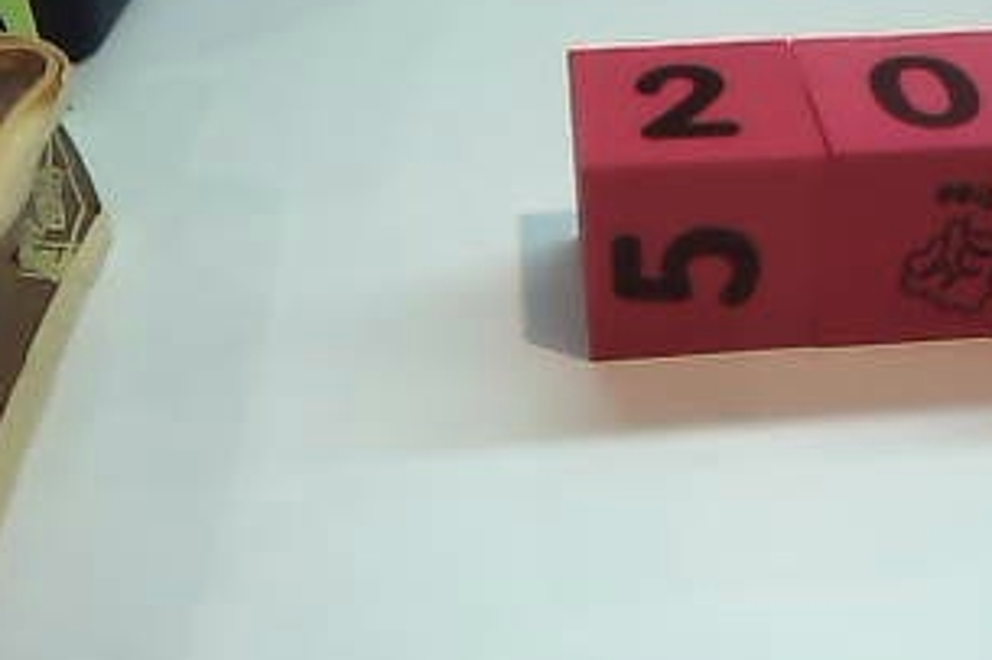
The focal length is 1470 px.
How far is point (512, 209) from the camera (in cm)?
37.1
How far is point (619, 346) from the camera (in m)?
0.323
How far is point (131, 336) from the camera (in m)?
0.331
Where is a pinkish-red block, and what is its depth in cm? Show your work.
Location: (944, 131)
Edges: (927, 33), (950, 337)
Span in pixels = sqrt((950 - 927)^2 + (337 - 33)^2) = 305 px
Actual span ≈ 6.9 cm
Distance = focal length * actual span / span in pixels = 1470 * 6.9 / 305 = 33.3 cm
